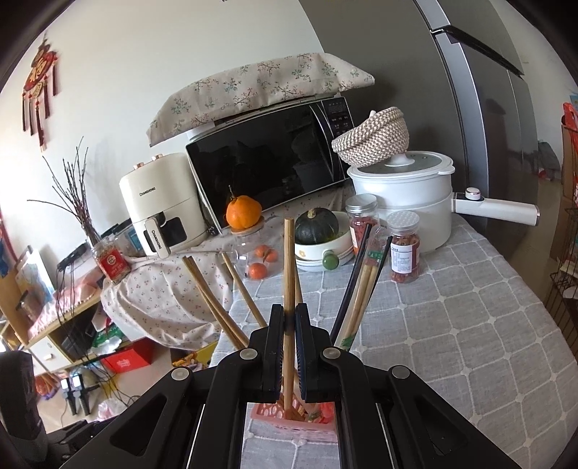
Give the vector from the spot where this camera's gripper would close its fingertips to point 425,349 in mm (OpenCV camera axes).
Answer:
(183, 95, 116)

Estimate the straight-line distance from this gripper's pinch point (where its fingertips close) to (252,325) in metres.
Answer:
0.293

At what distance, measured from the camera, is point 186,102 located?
0.378 metres

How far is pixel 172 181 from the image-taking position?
531mm

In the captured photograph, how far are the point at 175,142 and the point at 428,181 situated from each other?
2.677 ft

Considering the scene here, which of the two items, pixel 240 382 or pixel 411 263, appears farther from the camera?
pixel 411 263

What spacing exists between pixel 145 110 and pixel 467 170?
108.1 cm

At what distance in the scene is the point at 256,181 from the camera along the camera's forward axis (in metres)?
0.534

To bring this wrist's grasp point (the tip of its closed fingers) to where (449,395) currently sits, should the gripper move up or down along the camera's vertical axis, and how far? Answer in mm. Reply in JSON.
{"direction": "down", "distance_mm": 133}

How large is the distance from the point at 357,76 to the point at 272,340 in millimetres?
623

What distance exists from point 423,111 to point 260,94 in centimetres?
43.9

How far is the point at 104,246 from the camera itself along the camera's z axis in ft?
1.754

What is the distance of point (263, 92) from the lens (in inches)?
16.73

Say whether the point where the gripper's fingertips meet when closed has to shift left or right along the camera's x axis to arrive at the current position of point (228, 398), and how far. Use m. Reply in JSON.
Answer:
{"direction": "left", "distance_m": 0.019}

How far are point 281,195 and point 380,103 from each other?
18.57 inches

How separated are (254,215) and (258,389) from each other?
1.372 feet

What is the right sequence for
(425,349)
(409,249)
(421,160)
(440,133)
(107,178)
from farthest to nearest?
(107,178)
(440,133)
(421,160)
(409,249)
(425,349)

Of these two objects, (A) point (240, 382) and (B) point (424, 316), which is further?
(B) point (424, 316)

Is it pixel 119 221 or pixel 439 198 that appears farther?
pixel 119 221

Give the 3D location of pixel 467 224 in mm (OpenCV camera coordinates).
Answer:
(438, -73, 419)

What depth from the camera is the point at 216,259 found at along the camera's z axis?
576 millimetres

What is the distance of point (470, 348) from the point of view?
20.8 cm

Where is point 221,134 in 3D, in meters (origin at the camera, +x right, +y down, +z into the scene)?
(-0.162, -0.283, 0.454)

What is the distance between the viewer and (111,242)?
0.558 m

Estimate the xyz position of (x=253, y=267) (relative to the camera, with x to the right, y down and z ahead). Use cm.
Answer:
(-8.6, 3.2, 51.2)

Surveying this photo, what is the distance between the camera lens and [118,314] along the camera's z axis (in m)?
0.536

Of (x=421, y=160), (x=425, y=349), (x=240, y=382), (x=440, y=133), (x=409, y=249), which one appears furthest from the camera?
(x=440, y=133)
